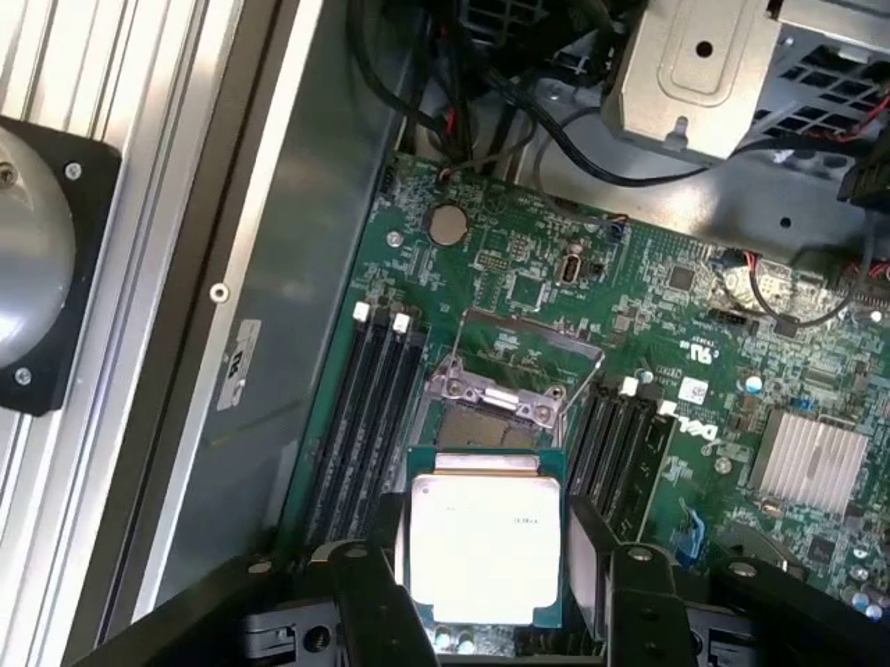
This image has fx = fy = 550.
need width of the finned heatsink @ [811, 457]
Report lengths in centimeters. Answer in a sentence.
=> The finned heatsink @ [811, 457] has a width of 4.5 cm.
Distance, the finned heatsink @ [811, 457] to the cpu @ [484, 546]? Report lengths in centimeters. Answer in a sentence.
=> The real-world distance between the finned heatsink @ [811, 457] and the cpu @ [484, 546] is approximately 21.7 cm.
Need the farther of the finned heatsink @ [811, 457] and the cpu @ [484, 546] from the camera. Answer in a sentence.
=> Measured from the camera, the farther of the finned heatsink @ [811, 457] and the cpu @ [484, 546] is the finned heatsink.
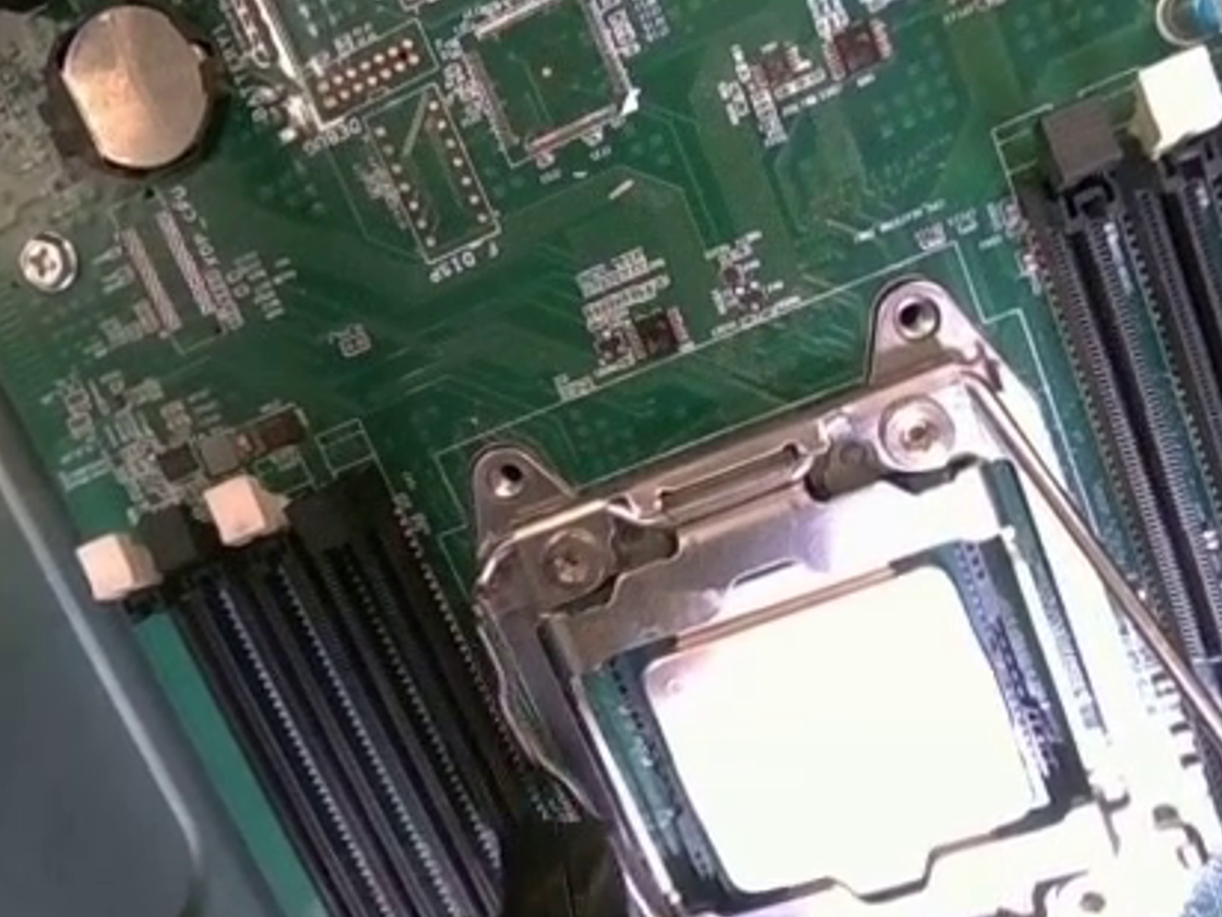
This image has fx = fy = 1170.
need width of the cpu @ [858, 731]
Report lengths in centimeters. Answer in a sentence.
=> The cpu @ [858, 731] has a width of 4.3 cm.
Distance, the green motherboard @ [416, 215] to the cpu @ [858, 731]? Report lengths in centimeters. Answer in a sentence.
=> The real-world distance between the green motherboard @ [416, 215] and the cpu @ [858, 731] is approximately 8.9 cm.
